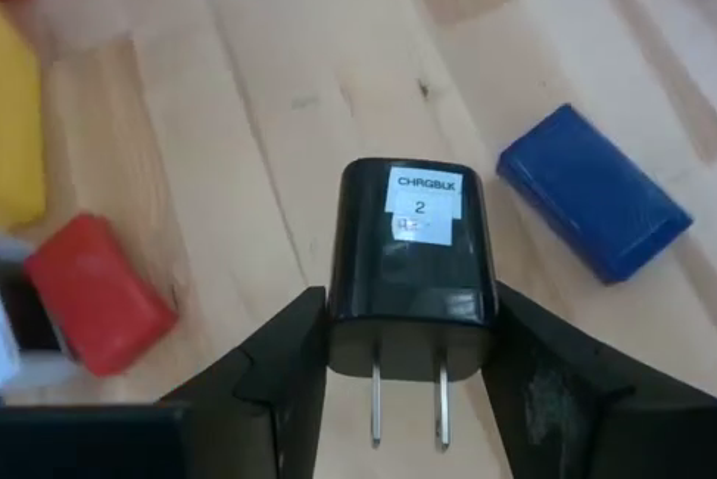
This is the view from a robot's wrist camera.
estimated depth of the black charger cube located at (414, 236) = 0.092m
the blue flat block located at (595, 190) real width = 0.037m
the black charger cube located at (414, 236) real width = 0.031m
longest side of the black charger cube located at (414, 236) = 0.047m
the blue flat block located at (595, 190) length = 0.061m
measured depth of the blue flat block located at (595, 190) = 0.170m
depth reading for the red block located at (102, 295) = 0.187m
